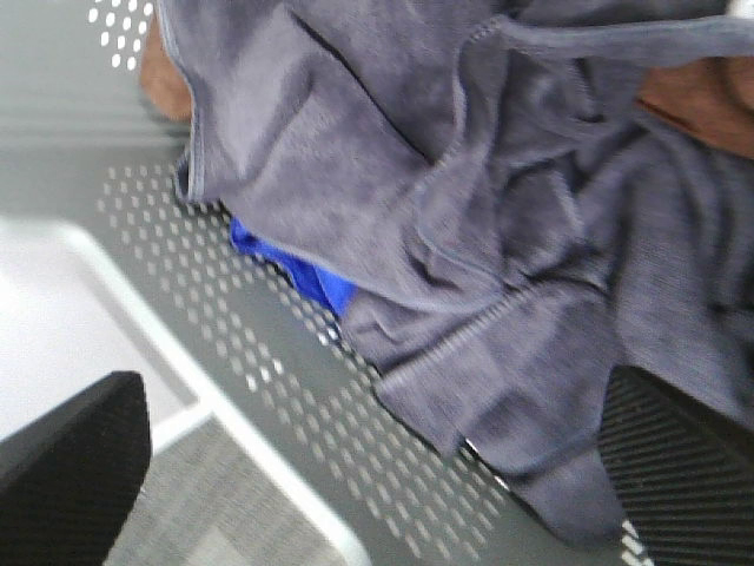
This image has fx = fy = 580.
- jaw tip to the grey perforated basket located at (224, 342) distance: 6.5 inches.
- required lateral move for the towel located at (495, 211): Right.
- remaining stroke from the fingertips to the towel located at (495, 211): 7.1 inches.
